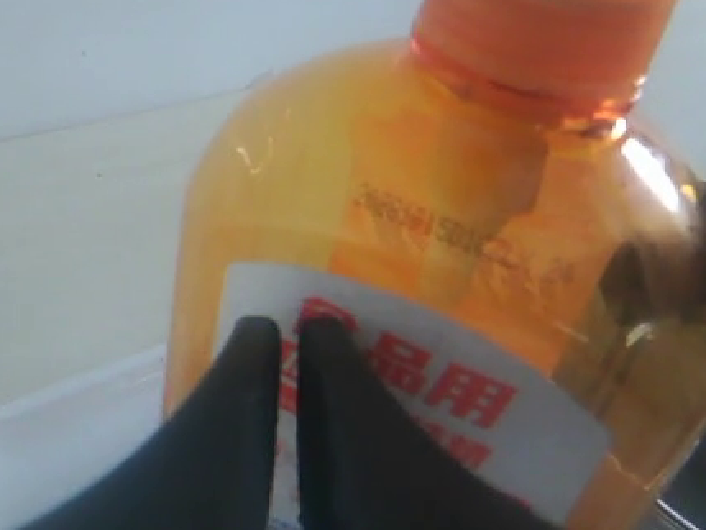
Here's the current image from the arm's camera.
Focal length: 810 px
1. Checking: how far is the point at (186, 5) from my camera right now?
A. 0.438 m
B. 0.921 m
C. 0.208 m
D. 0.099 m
A
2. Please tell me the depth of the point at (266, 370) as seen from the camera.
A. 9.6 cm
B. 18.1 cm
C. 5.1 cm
A
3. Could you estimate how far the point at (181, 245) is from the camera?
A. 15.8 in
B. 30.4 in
A
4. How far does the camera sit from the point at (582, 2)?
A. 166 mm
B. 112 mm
B
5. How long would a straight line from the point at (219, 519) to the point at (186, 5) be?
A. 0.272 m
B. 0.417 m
B
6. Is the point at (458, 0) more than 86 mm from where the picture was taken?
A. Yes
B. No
A
